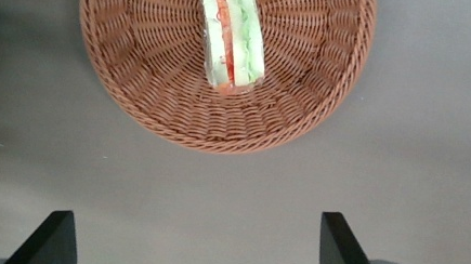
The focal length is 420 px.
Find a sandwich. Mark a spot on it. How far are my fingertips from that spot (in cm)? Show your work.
Where the fingertips would meet: at (201, 218), depth ≈ 16.3 cm
Sandwich: at (235, 67), depth ≈ 36.8 cm
Ahead = object depth − fingertip depth = 36.8 − 16.3 = 20.5 cm
Right of the fingertips ≈ 1.5 cm
Down from the fingertips ≈ -6.6 cm
Straight-line distance = √(ahead² + right² + down²) = √(20.5² + 1.5² + (-6.6)²) = 21.6 cm
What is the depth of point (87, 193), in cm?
56.1
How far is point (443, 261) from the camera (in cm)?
57.7
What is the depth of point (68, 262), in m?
0.144
